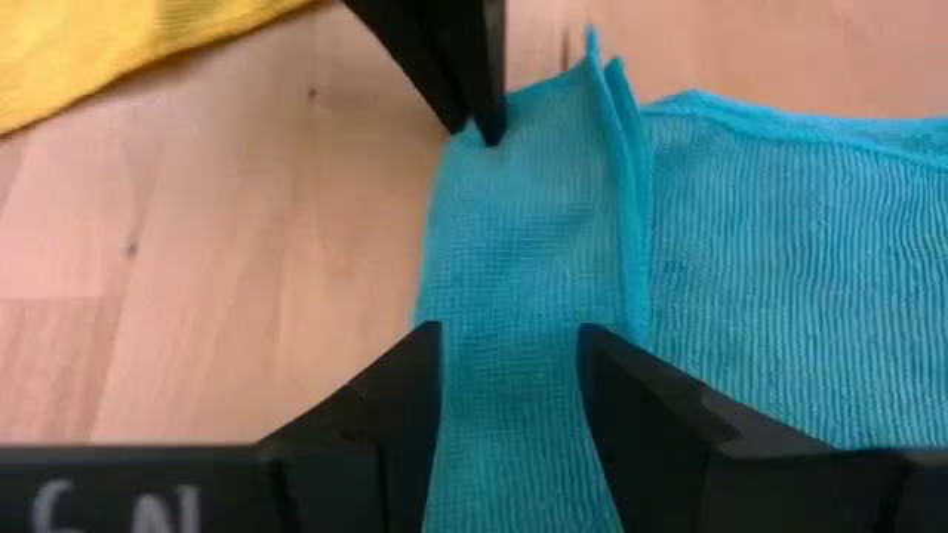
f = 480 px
1. How far to go forward till I'm level with the cloth at <716, 224>?
A) 57mm
B) 39mm
B
2. How far to go forward till I'm level with the yellow towel at <74, 42>?
A) 92mm
B) 34mm
C) 56mm
D) 152mm
A
3. Which horizontal and vertical shift centers the end effector on the yellow towel at <74, 42>?
A) 153mm left, 71mm up
B) 153mm left, 71mm down
C) 153mm right, 71mm up
D) 153mm right, 71mm down
A
4. The cloth at <716, 224>, relative to the gripper: left side or right side?
A) left
B) right
B
5. Wrist camera view: which way, up or down, to aim the gripper at the cloth at <716, 224>?
A) down
B) up
B
